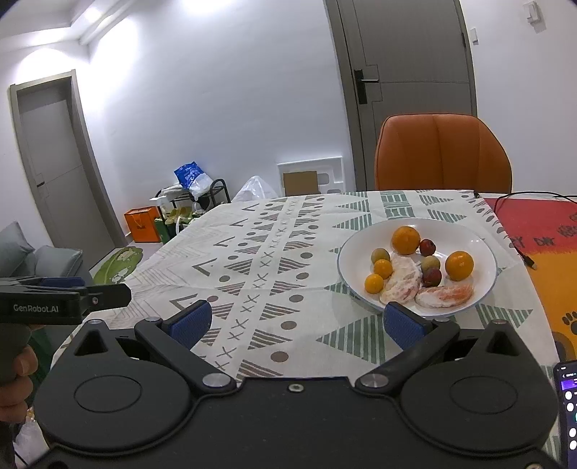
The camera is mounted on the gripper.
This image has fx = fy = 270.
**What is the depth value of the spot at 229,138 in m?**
around 1.88 metres

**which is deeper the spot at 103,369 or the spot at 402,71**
the spot at 402,71

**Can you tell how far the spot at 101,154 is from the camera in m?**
around 2.15 metres

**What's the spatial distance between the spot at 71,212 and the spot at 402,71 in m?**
around 3.03 metres

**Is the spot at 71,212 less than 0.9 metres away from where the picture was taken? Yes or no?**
no

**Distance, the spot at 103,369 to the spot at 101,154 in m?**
around 3.00 metres

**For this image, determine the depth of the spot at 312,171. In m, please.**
around 1.81 metres

